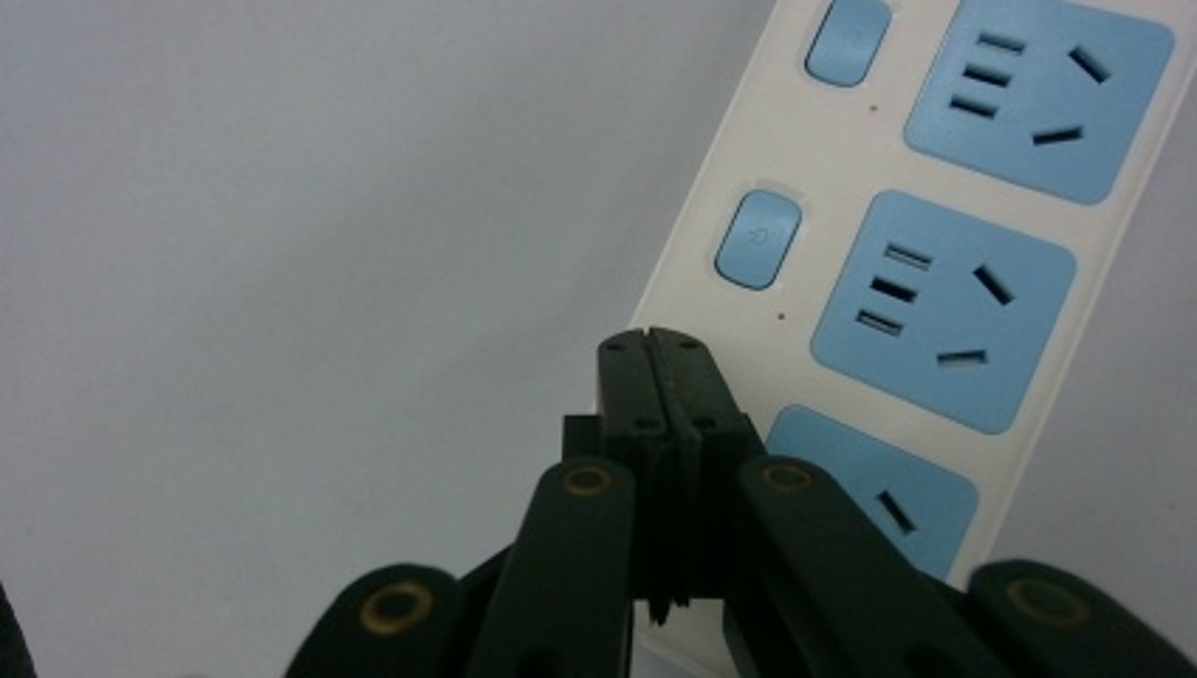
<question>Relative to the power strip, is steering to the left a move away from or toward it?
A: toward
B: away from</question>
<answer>B</answer>
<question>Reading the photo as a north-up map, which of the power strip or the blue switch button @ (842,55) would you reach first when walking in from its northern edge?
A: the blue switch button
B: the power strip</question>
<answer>A</answer>
